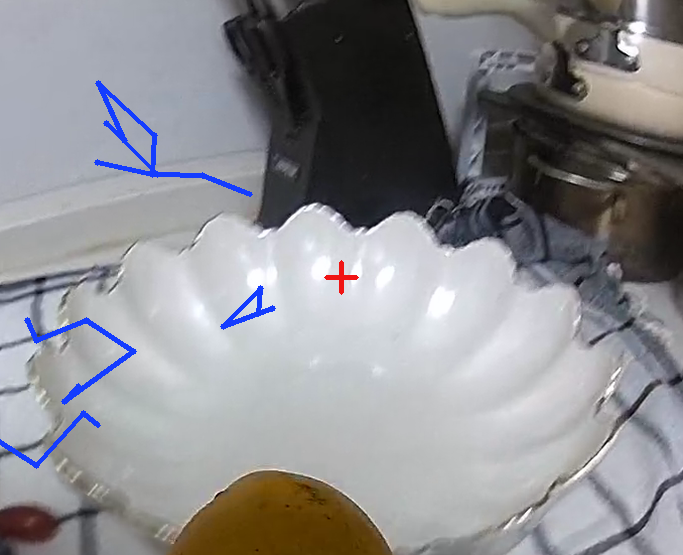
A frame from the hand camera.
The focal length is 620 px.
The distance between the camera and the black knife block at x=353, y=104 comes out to 472 mm.
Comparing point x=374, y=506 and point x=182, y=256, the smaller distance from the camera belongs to point x=374, y=506.
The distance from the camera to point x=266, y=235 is 416 mm.
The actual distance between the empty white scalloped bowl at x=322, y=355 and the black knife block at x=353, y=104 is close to 205 mm.
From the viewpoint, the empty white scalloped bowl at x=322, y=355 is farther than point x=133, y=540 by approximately 128 mm.
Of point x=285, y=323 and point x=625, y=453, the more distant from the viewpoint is point x=285, y=323.
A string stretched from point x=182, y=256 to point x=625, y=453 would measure 292 mm.
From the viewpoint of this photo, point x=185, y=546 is 101 mm away.
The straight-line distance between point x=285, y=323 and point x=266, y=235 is 62 mm.
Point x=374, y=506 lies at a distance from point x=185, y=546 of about 195 mm.
